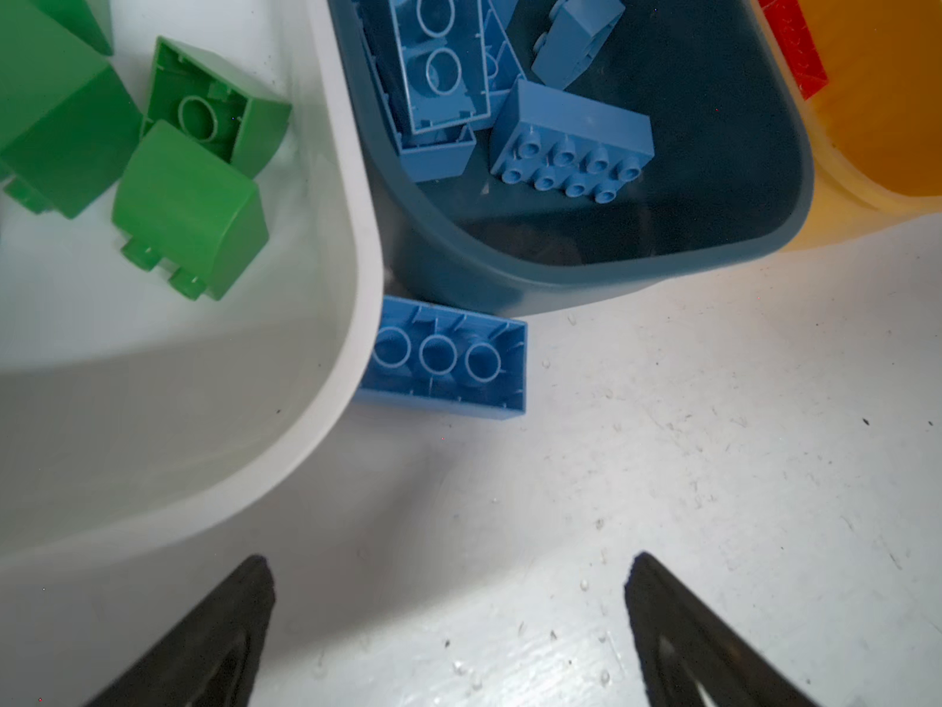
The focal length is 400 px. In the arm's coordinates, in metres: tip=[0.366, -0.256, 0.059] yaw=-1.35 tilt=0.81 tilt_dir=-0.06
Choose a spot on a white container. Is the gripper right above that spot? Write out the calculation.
White container: at (129, 410)
Going straight down, the gripper lands at: (406, 544)
Error right in the picture ≈ -0.087 m
Error up in the picture ≈ 0.040 m
Picture right, in the arm's axes = (cos(yaw), sin(yaw)) = (cos(-1.35), sin(-1.35)) = (0.219, -0.976)
Picture up, in the arm's axes = (-sin(yaw), cos(yaw)) = (0.976, 0.219)
Move = error right · picture right + error up · picture up = -0.087 · (0.219, -0.976) + 0.040 · (0.976, 0.219) = (0.020, 0.094) m
Goal = tip + move = (0.366, -0.256) + (0.020, 0.094) = (0.386, -0.162) m
Length of the move = √(0.020² + 0.094²) = 0.096 m
Lined up (within 0.02 m)? 0.096 ≥ 0.02, so no
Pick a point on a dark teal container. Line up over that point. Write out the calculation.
Dark teal container: at (741, 170)
Going straight down, the gripper lands at: (406, 544)
Error right in the picture ≈ 0.123 m
Error up in the picture ≈ 0.130 m
Picture right, in the arm's axes = (cos(yaw), sin(yaw)) = (cos(-1.35), sin(-1.35)) = (0.219, -0.976)
Picture up, in the arm's axes = (-sin(yaw), cos(yaw)) = (0.976, 0.219)
Move = error right · picture right + error up · picture up = 0.123 · (0.219, -0.976) + 0.130 · (0.976, 0.219) = (0.154, -0.092) m
Goal = tip + move = (0.366, -0.256) + (0.154, -0.092) = (0.520, -0.348) m
Length of the move = √(0.154² + (-0.092)²) = 0.179 m
Already lined up (within 0.02 m)? 0.179 ≥ 0.02, so no
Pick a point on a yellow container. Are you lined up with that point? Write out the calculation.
Yellow container: at (910, 131)
Going straight down, the gripper lands at: (406, 544)
Error right in the picture ≈ 0.279 m
Error up in the picture ≈ 0.195 m
Picture right, in the arm's axes = (cos(yaw), sin(yaw)) = (cos(-1.35), sin(-1.35)) = (0.219, -0.976)
Picture up, in the arm's axes = (-sin(yaw), cos(yaw)) = (0.976, 0.219)
Move = error right · picture right + error up · picture up = 0.279 · (0.219, -0.976) + 0.195 · (0.976, 0.219) = (0.251, -0.230) m
Goal = tip + move = (0.366, -0.256) + (0.251, -0.230) = (0.617, -0.486) m
Length of the move = √(0.251² + (-0.230)²) = 0.340 m
Lined up (within 0.02 m)? 0.340 ≥ 0.02, so no
